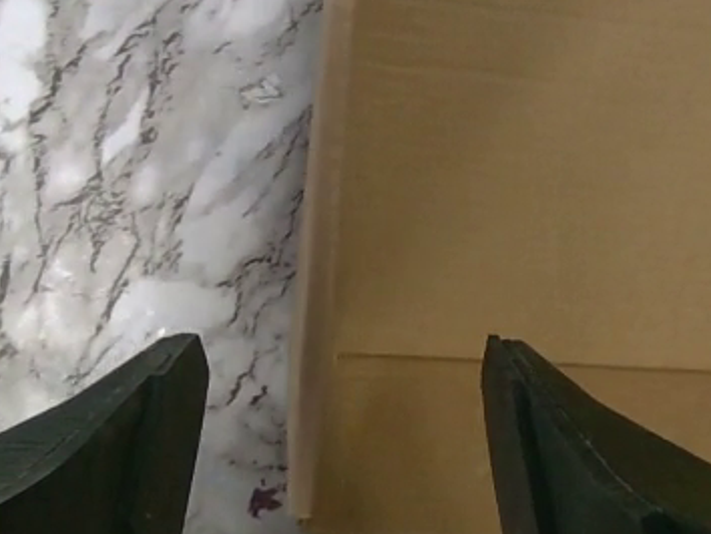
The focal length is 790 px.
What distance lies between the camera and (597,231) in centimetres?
21.3

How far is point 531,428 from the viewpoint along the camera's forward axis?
0.106m

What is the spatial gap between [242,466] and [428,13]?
0.134 m

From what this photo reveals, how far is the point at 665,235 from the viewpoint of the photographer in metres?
0.216

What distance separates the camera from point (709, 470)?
0.277 ft

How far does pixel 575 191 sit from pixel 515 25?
0.047 m

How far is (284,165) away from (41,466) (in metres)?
0.138

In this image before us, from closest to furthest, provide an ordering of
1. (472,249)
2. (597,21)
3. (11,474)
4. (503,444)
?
(11,474) < (503,444) < (597,21) < (472,249)

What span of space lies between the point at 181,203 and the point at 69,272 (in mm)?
35

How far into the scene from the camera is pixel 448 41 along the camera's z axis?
190mm

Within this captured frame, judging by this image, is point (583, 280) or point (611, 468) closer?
point (611, 468)

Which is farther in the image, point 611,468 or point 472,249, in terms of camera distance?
point 472,249

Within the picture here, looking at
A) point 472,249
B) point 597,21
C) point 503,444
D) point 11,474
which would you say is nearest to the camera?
point 11,474

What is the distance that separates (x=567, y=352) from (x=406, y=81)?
0.302ft

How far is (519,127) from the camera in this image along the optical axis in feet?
0.654

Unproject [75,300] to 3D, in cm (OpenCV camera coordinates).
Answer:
(-7.5, 0.9, 21.3)

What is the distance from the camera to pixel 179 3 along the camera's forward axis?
0.204 m

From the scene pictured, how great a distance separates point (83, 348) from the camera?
21.5cm

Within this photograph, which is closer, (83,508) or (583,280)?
(83,508)

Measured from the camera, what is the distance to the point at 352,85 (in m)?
0.192

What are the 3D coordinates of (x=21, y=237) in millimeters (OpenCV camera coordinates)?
(-88, -8, 208)

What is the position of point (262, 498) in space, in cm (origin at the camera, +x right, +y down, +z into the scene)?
(-2.7, 6.7, 22.9)
